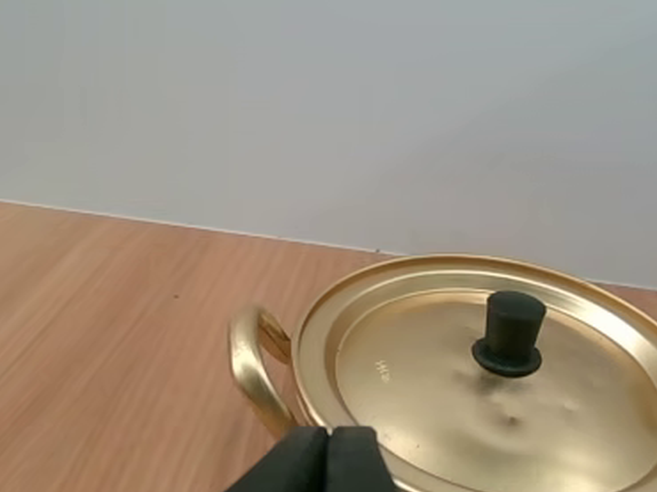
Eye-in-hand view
1. What is the depth value of the surface at (494, 354)?
About 25.7 cm
2. I'd like the distance from the camera to the surface at (4, 11).
About 45.7 cm
3. Find the distance between the surface at (407, 155) and the surface at (494, 354).
About 22.8 cm
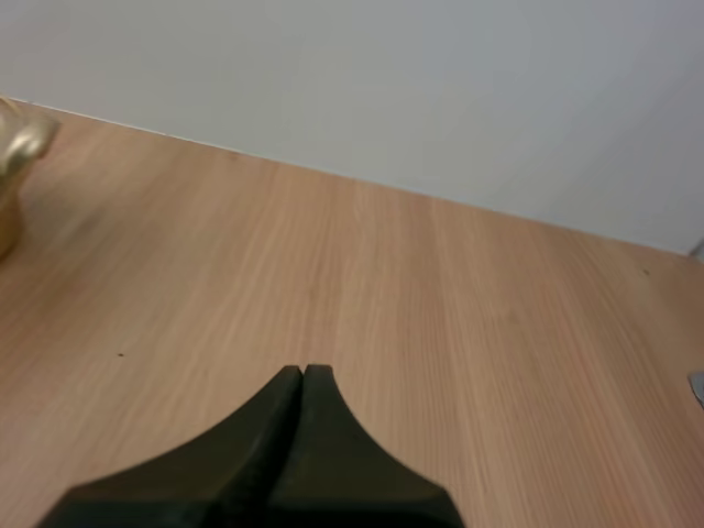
4. What is the depth value of the surface at (448, 136)?
About 42.2 cm
5. I'd like the distance from the camera to the surface at (220, 63).
About 39.0 cm
6. Find the distance between the surface at (307, 185) and the surface at (563, 503).
About 33.1 cm
